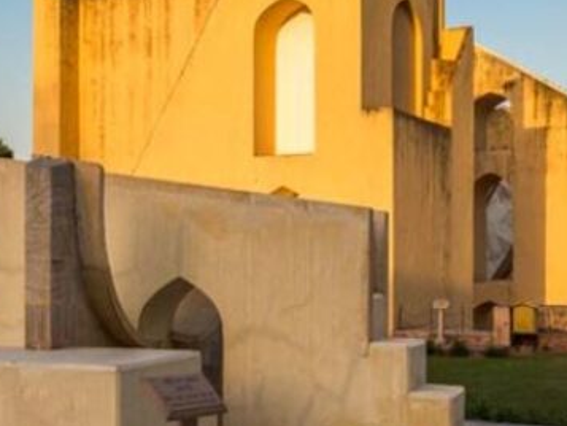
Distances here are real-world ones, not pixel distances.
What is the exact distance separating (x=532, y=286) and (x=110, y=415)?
20.1m

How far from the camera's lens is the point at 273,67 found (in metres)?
21.8

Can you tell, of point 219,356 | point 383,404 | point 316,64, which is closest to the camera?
point 383,404

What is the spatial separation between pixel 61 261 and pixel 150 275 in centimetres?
144

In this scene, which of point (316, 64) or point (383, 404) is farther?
point (316, 64)

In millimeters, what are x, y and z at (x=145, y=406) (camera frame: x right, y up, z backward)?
(-883, -1224, -6187)

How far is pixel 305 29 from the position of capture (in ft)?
70.6

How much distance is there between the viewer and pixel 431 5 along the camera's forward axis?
2316cm

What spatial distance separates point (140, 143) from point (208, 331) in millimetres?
14635

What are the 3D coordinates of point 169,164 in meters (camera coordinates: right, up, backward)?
(-2.63, 1.12, -22.06)

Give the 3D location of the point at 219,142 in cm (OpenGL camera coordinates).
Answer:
(-141, 157, -2133)

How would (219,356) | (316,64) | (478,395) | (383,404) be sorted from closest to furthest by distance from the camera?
(383,404) < (219,356) < (478,395) < (316,64)

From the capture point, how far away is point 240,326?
26.8 ft

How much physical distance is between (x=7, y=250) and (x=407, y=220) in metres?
12.8

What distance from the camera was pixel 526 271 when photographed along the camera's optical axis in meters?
24.7

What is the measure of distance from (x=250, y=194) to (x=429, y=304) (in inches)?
527

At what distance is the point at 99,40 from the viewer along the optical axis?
2436cm

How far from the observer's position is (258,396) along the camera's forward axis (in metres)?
8.17

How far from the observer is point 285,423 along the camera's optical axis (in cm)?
808

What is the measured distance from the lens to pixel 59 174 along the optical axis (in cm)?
689

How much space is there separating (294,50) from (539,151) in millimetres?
7124

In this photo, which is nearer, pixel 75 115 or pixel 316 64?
pixel 316 64
